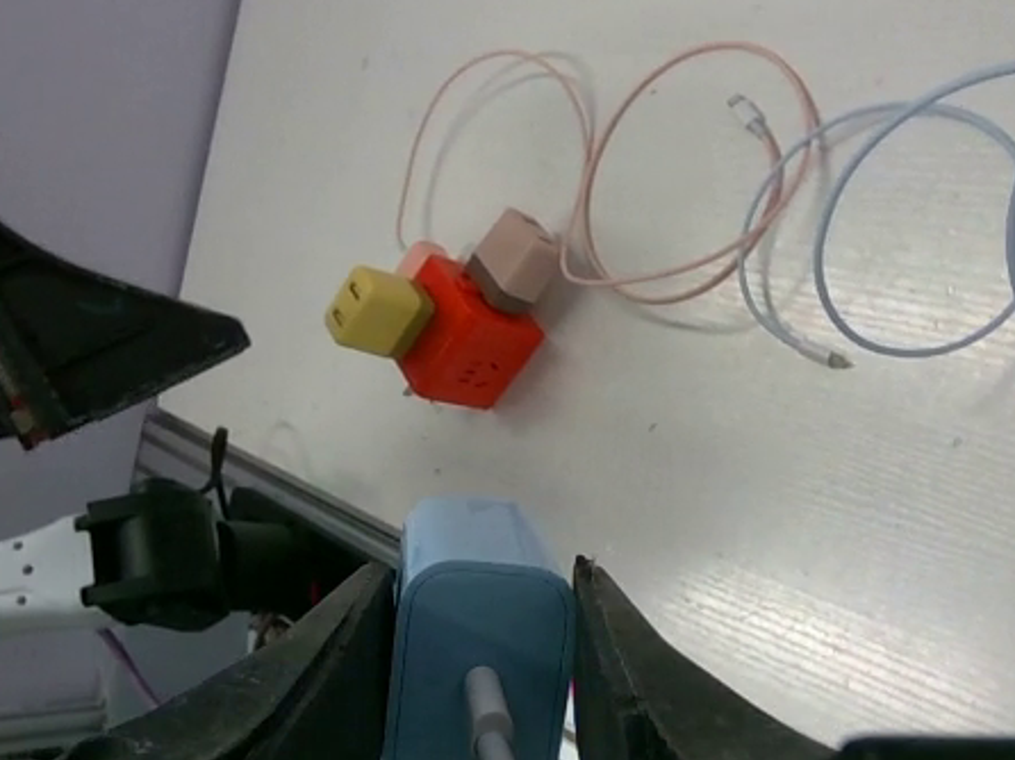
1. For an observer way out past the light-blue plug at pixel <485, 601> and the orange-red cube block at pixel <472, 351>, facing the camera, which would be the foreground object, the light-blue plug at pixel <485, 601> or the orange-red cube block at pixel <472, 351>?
The orange-red cube block.
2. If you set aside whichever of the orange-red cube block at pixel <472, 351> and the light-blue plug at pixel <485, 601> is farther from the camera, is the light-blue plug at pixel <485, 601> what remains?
Yes.
